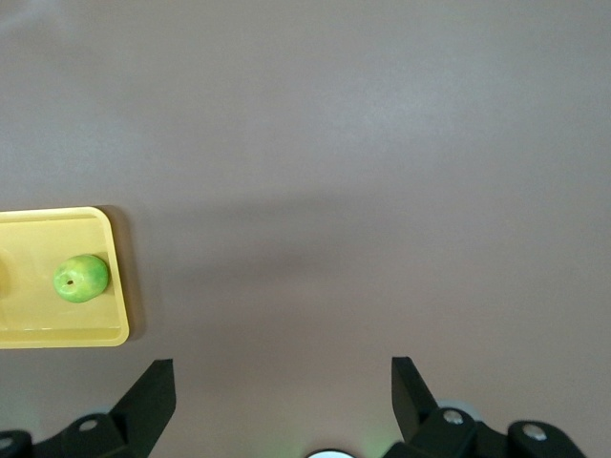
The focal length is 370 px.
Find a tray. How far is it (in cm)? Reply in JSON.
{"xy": [57, 336], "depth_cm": 70.0}
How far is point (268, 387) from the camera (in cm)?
70.4
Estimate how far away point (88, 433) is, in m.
0.099
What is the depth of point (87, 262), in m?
0.624
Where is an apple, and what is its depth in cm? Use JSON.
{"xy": [81, 278], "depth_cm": 61.1}
